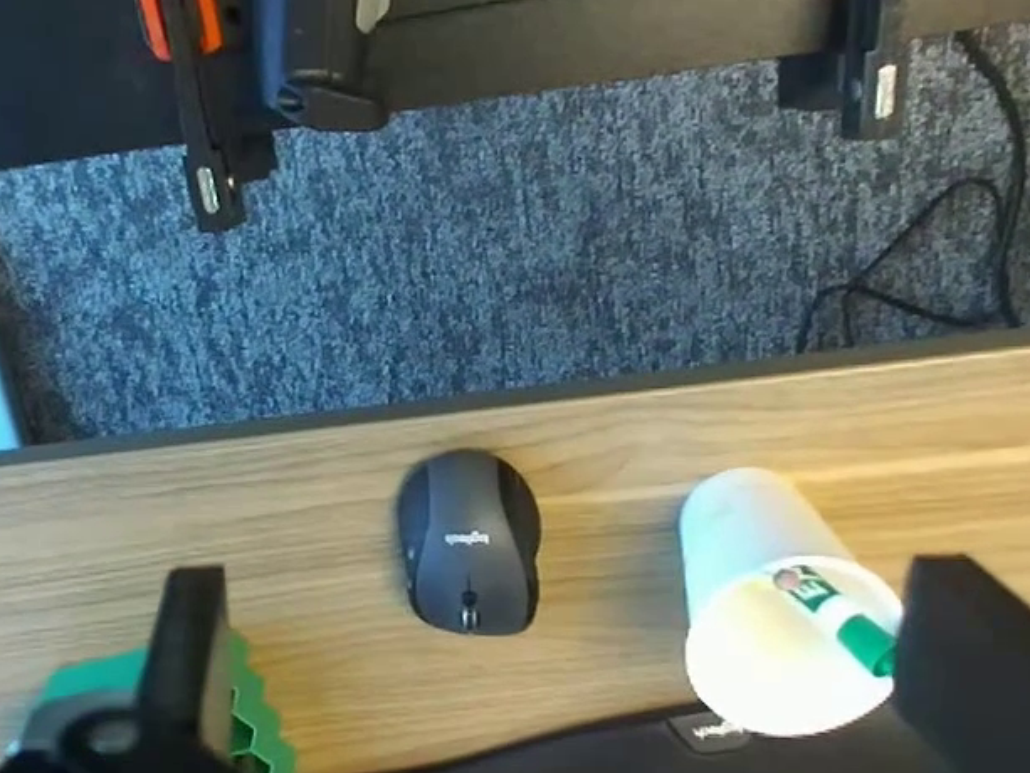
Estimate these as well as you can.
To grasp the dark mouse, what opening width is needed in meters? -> About 0.068 m
